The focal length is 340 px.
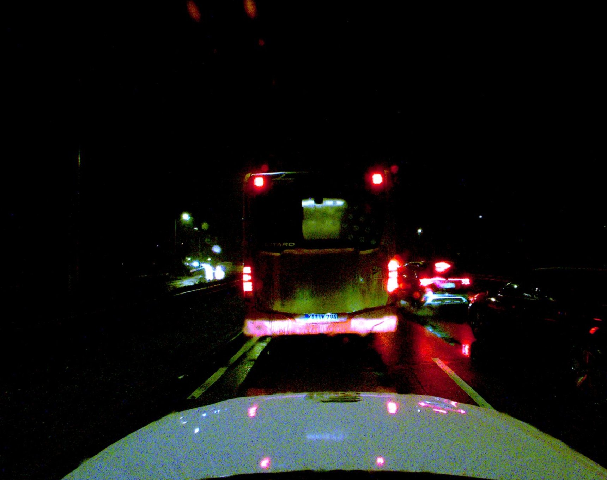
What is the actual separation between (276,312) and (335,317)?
96 cm

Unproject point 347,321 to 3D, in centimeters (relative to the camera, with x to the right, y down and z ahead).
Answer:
(71, 129, 538)

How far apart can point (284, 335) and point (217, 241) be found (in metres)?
59.4

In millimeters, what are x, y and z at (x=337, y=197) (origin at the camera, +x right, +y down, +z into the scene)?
(558, -661, 5533)

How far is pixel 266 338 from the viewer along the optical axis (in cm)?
543

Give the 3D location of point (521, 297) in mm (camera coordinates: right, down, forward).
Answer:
(3298, 857, 4910)

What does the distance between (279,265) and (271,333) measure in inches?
42.8

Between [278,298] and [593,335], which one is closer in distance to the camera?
[593,335]

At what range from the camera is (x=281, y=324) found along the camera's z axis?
5.47 m

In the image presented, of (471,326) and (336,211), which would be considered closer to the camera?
(336,211)

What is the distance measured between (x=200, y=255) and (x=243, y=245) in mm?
59503

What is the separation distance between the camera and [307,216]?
5.57m

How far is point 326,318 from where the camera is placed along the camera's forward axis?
5.42 metres

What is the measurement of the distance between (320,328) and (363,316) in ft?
2.33

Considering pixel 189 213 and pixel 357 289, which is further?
pixel 189 213

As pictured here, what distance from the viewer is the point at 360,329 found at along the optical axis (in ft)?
17.6

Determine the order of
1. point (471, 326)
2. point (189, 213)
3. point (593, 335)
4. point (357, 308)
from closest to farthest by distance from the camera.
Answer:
point (593, 335) < point (357, 308) < point (471, 326) < point (189, 213)

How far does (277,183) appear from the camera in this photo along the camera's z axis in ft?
18.5

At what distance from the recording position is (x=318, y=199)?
18.3 ft

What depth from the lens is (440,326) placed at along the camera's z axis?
7709 millimetres

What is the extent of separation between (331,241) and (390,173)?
1480 millimetres

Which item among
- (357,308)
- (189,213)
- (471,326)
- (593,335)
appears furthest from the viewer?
(189,213)

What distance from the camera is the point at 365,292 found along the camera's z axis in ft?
17.7
